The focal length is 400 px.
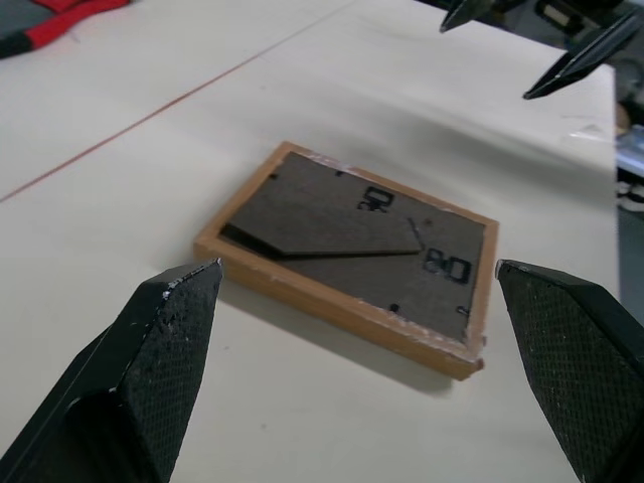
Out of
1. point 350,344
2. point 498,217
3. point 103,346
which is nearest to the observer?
point 103,346

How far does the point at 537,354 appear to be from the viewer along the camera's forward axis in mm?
84

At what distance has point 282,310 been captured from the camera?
0.219 metres

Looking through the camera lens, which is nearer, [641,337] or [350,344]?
[641,337]

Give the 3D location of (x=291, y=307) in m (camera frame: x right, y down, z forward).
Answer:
(-0.017, 0.036, 0.220)

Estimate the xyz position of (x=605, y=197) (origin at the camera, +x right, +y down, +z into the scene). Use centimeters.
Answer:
(25.8, -4.2, 35.5)

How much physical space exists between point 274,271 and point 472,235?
0.129 m

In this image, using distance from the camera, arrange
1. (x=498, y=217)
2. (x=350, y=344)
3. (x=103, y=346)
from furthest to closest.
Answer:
(x=498, y=217) > (x=350, y=344) > (x=103, y=346)

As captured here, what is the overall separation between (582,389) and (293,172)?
217 millimetres

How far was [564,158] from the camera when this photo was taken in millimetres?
391

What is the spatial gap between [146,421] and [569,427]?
0.074 meters

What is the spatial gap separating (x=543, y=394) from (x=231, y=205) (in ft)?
0.618

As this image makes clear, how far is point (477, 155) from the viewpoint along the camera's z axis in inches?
14.27

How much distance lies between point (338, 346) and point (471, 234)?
11.2cm

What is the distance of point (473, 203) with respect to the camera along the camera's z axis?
314mm

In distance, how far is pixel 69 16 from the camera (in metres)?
0.389

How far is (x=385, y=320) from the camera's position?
0.196m

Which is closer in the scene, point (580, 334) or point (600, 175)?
point (580, 334)

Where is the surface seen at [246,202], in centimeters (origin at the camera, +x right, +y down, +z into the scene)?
(-4.5, -2.4, 23.5)

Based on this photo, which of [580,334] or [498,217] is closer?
[580,334]

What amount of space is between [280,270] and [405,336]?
71mm

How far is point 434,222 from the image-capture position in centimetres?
25.2

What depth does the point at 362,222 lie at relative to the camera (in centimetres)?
23.9
